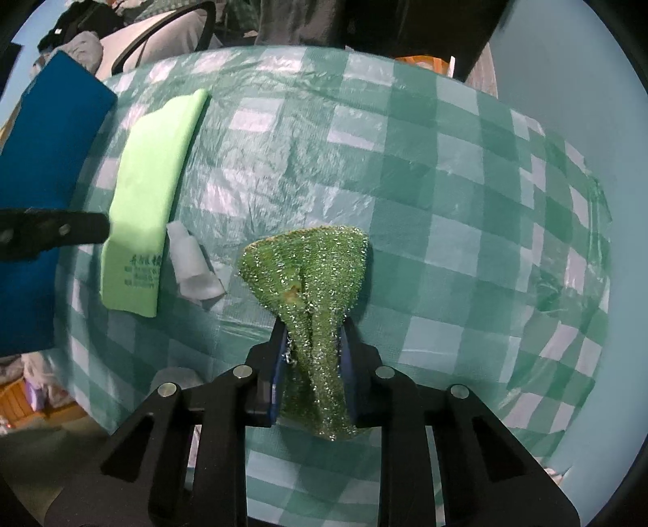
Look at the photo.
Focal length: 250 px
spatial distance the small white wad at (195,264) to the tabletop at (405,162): 13.6 cm
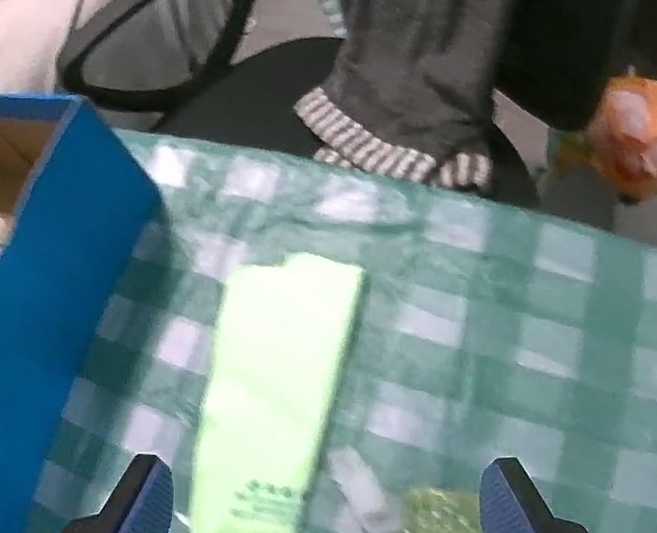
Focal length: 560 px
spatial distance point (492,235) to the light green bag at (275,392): 15.9 cm
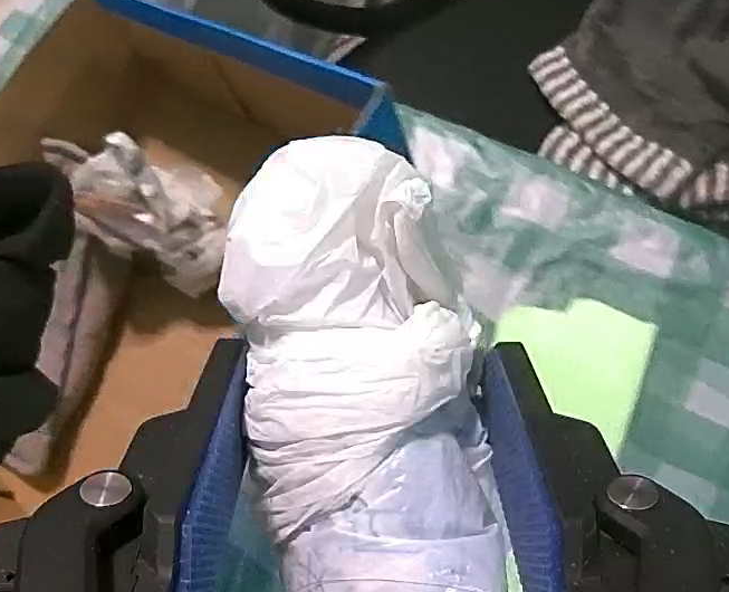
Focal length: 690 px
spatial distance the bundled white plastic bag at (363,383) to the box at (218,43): 29.3 cm
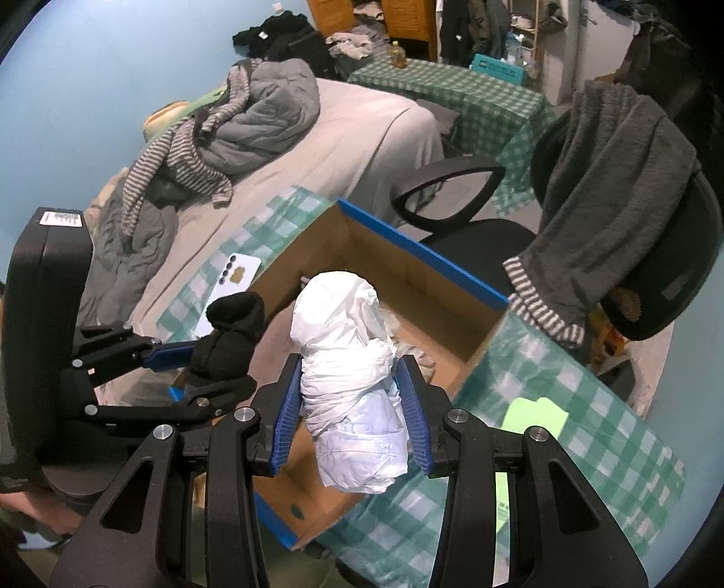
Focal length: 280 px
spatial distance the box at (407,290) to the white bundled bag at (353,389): 28.0 cm
